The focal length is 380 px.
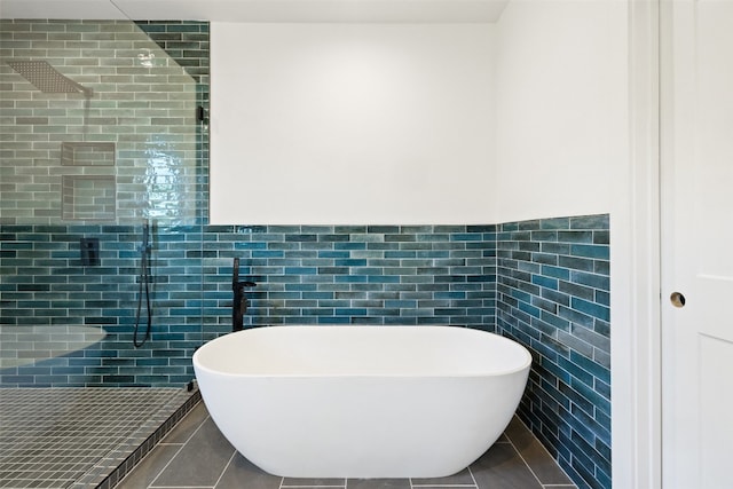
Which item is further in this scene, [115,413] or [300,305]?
[300,305]

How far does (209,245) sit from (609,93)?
8.30 ft

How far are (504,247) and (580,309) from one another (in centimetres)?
95

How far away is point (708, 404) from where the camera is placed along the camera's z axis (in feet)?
3.96

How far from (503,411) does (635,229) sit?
3.07 feet

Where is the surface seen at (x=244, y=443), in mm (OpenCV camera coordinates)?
(-555, 907, 1712)

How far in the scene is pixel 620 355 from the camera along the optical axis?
55.4 inches

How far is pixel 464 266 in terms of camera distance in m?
2.75

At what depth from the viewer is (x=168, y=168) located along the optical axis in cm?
255

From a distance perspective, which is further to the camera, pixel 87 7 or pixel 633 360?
pixel 87 7

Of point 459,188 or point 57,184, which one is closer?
point 57,184

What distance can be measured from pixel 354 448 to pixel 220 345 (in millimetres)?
1027

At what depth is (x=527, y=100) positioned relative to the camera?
2.21 metres

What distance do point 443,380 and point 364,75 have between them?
216 centimetres

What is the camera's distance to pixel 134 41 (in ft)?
7.68

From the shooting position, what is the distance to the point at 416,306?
275cm

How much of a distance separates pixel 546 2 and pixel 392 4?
100 centimetres

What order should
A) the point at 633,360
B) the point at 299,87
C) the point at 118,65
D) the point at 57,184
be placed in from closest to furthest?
the point at 633,360 < the point at 57,184 < the point at 118,65 < the point at 299,87

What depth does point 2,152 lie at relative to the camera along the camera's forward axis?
1.62 meters

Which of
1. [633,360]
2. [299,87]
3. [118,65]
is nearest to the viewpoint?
[633,360]

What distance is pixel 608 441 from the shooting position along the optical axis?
148 centimetres

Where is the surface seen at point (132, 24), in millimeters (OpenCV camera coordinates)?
(-1450, -1362, 2330)

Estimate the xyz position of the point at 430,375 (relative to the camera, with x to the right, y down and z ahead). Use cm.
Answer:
(27, 56, 161)
